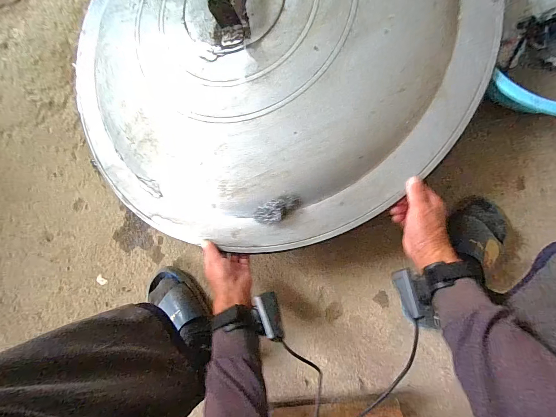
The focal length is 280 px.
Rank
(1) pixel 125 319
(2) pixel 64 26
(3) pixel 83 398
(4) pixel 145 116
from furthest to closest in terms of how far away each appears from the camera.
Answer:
(2) pixel 64 26 > (4) pixel 145 116 > (1) pixel 125 319 > (3) pixel 83 398

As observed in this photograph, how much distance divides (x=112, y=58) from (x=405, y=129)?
578 mm

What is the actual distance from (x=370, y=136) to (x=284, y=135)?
13.5 centimetres

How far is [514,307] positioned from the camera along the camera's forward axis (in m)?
0.366

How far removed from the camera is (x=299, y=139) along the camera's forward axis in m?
0.455

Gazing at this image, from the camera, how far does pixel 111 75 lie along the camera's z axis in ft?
1.887

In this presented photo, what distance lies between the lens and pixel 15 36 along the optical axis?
68.8 centimetres

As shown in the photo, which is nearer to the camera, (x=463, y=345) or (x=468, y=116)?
(x=463, y=345)

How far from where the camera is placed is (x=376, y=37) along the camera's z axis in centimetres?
43.1

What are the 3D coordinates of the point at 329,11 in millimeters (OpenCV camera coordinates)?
(80, -306, 442)

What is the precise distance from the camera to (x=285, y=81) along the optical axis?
0.453 metres

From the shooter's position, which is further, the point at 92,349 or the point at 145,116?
the point at 145,116

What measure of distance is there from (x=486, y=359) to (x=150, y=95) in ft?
2.031

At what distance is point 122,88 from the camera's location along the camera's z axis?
1.811 ft

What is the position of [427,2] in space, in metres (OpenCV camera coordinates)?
(0.229, -0.315, 0.435)

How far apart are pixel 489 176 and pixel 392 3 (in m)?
0.364

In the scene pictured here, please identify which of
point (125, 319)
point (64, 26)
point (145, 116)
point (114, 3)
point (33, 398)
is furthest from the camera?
point (64, 26)

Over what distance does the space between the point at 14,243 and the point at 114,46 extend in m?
0.520

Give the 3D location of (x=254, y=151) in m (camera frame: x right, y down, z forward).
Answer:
(-0.039, -0.094, 0.471)

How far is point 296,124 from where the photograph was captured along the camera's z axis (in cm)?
45.4

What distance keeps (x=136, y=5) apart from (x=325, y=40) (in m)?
0.389

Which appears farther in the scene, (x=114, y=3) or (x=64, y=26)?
(x=64, y=26)

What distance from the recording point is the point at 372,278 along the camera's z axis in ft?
1.862
